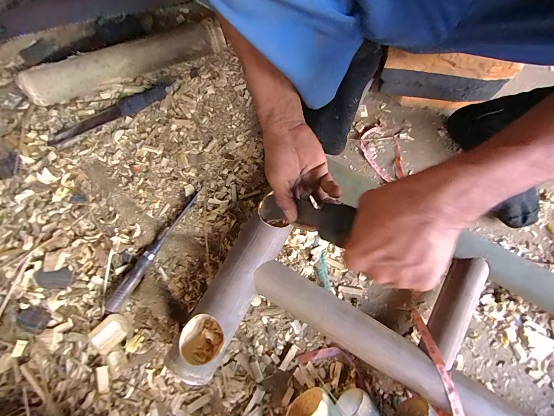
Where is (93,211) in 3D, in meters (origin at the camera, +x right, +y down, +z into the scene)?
(-0.345, 0.007, 0.486)

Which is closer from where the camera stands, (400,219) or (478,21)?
(400,219)

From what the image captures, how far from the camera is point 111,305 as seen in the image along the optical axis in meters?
0.421

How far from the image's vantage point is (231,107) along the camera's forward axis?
0.554m

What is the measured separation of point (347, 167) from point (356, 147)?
47mm

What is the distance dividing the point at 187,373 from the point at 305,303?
0.190 metres

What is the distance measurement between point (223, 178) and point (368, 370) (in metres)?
0.425

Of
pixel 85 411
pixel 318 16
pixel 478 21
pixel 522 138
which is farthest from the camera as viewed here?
pixel 85 411

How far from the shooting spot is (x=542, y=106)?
19.8cm

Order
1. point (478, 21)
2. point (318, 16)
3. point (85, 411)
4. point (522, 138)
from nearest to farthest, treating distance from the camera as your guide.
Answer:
1. point (522, 138)
2. point (318, 16)
3. point (478, 21)
4. point (85, 411)

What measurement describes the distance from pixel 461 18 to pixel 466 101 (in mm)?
269

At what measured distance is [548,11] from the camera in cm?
25.6

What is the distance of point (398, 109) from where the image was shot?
54.8cm

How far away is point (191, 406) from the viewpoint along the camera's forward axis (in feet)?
1.327

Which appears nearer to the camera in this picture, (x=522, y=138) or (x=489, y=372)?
(x=522, y=138)

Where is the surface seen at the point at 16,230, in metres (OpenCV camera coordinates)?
(-0.474, 0.041, 0.468)

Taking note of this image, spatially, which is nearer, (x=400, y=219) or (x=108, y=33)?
(x=400, y=219)

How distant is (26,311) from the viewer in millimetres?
432

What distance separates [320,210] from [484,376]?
1.342 feet

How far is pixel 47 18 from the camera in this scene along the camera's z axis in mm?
581

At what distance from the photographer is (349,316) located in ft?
1.264

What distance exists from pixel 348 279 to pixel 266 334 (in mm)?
173

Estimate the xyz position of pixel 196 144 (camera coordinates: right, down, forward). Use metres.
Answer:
(-0.166, -0.130, 0.530)
